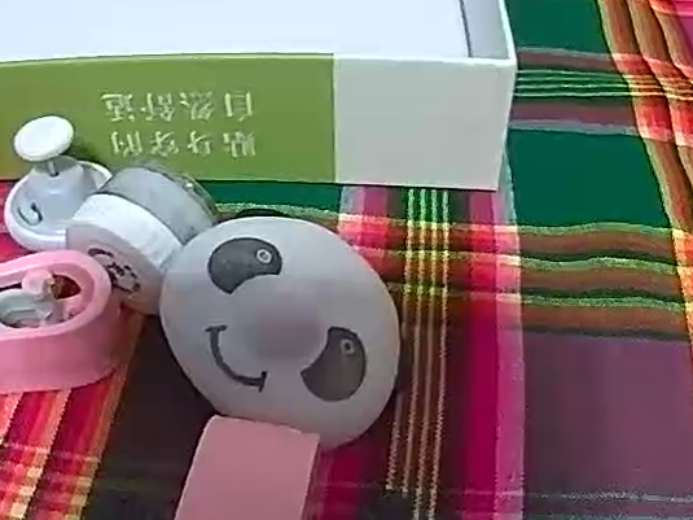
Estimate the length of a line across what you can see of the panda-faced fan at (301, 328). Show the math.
True size ≈ 4.3 cm
Edges: (163, 283), (397, 360)
Size in the image = sqrt((397 - 163)^2 + (360 - 283)^2) = 246 px
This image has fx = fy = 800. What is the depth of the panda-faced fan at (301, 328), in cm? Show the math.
Distance from the camera = focal length * true size / size in the image = 800 * 4.3 / 246 = 14.0 cm
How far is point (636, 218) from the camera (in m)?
0.166
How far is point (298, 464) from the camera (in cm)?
11.6
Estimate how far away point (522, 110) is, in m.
0.194
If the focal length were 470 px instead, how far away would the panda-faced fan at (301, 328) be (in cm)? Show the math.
Distance from the camera = focal length * true size / size in the image = 470 * 4.3 / 246 = 8.2 cm
